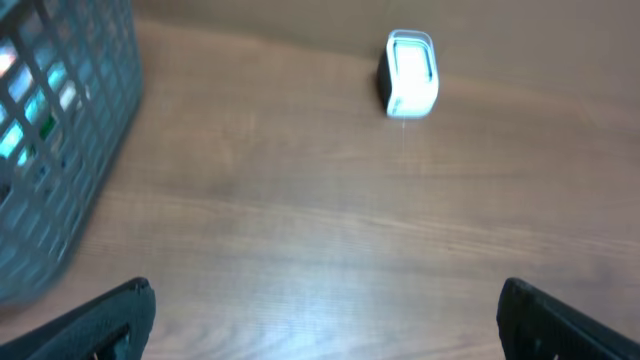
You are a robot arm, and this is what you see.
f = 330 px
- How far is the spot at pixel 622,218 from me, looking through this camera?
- 576 millimeters.
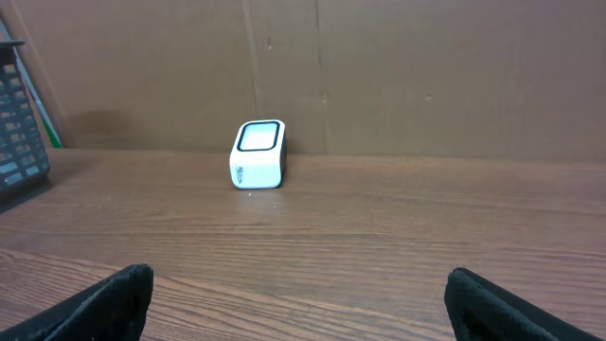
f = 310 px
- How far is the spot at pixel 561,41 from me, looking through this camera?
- 458 millimeters.
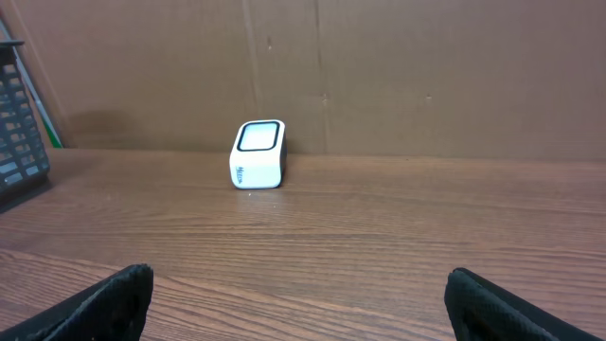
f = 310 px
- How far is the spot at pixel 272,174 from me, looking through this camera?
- 525 millimeters.
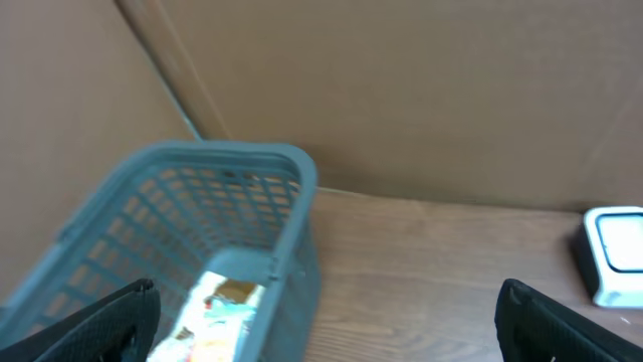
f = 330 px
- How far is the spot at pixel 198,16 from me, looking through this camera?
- 528 millimeters.
